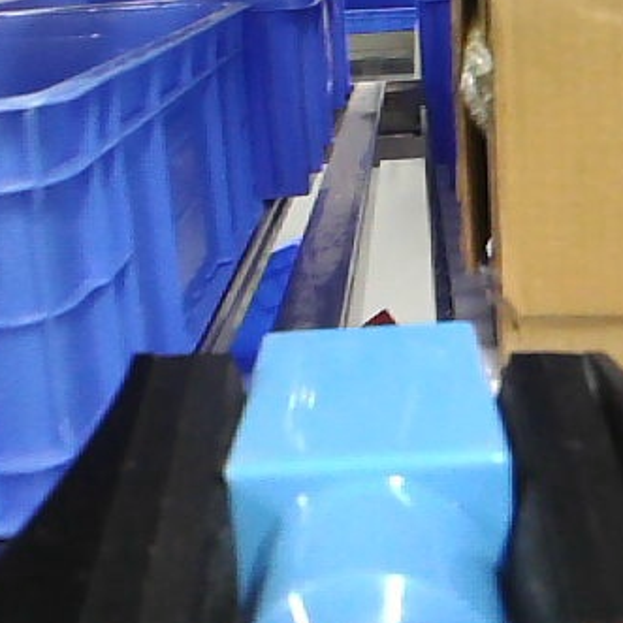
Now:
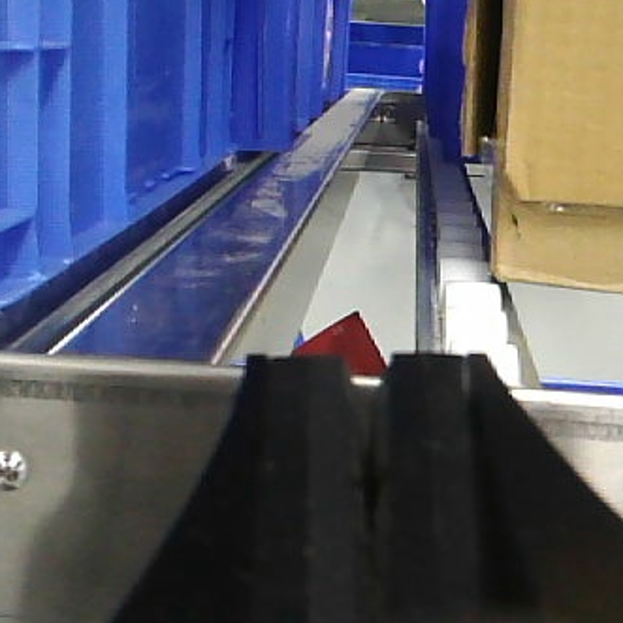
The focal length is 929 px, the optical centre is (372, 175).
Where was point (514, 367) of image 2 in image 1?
hidden
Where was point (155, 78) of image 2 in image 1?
[191, 206]
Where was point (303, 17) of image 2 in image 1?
[306, 70]
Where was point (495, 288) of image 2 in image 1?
hidden
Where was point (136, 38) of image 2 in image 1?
[173, 188]
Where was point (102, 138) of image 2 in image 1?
[160, 294]
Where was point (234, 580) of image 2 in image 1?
on the gripper
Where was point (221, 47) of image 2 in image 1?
[238, 131]
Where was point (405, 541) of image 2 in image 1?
on the gripper
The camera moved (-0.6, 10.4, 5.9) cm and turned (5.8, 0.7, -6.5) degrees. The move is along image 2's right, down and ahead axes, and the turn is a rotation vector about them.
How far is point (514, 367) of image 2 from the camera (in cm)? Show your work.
Same point in image 1: hidden, so can't triangulate
Depth ≈ 31.0 cm
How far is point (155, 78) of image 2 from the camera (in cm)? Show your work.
Same point in image 1: (191, 206)
Lens distortion: small
Without the rotation = (191, 206) rotated by (-5.8, -0.7, 6.5) degrees = (170, 279)
Shift in y = 279 - 78 = 201 px
Pixels from centre = 279 - 175 = 104 px
Depth = (focal length · move down - pixels from centre · move ahead) / shift = (929 · 10.4 - 104 · 5.9) / 201 = (9661.6 - 613.6) / 201 = 9048 / 201 = 45.0 cm
